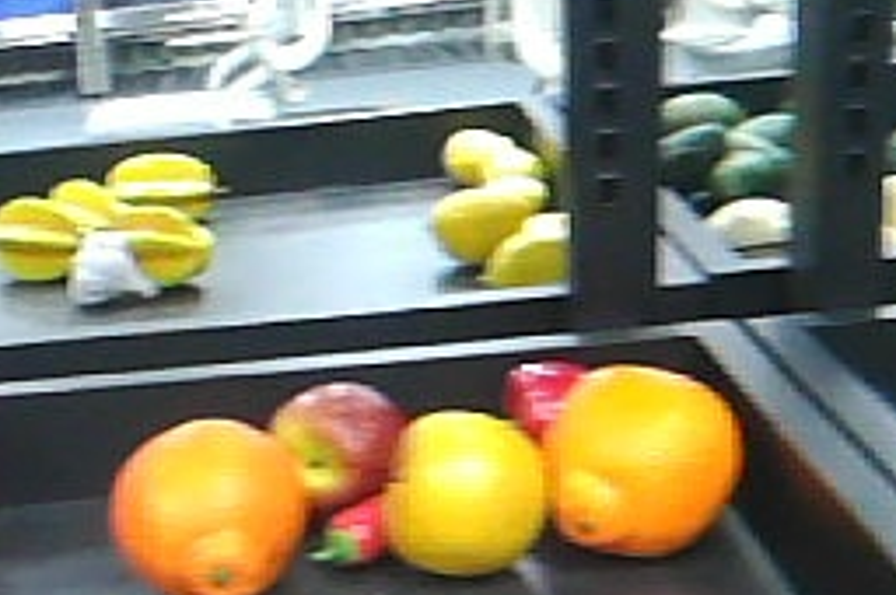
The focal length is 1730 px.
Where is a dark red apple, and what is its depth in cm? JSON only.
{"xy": [341, 428], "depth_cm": 90.8}
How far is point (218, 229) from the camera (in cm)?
164.4
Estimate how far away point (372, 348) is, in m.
1.094
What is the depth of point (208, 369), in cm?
100.2
